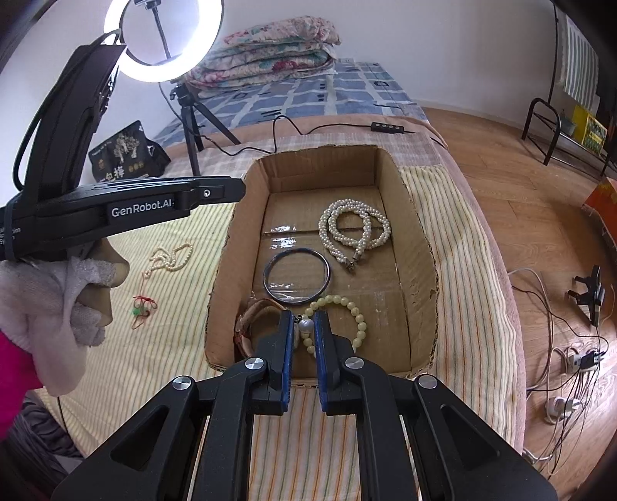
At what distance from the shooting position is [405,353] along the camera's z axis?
18.1cm

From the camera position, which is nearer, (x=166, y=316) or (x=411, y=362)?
(x=411, y=362)

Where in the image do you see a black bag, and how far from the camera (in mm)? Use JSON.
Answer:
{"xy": [123, 154], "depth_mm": 417}

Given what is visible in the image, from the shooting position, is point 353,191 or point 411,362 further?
point 353,191

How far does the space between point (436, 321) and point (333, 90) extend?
825mm

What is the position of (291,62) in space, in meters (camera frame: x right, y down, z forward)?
(-0.054, -0.874, 0.804)

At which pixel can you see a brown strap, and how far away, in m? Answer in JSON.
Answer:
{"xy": [251, 326], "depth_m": 0.217}

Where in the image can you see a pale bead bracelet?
[353, 314]

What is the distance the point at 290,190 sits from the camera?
12.80 inches

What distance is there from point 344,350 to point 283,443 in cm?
14.3

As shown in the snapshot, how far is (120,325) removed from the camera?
0.246m

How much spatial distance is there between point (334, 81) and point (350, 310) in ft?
3.068

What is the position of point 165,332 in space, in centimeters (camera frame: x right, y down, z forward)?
(-16.1, 8.8, 23.4)

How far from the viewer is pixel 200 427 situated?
2.37 inches

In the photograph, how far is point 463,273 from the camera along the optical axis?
0.709 ft

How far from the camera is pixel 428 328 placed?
15.3 cm

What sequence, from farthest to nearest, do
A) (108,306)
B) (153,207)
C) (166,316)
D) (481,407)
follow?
(166,316)
(481,407)
(108,306)
(153,207)

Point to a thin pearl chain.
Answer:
(172, 256)

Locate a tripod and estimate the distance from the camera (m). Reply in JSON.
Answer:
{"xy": [189, 116], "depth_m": 0.362}

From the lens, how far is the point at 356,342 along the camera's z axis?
0.189 m

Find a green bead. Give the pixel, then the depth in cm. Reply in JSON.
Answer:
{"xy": [141, 308], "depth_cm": 25.8}

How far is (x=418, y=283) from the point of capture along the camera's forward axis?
186 millimetres

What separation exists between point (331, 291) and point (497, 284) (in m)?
0.196
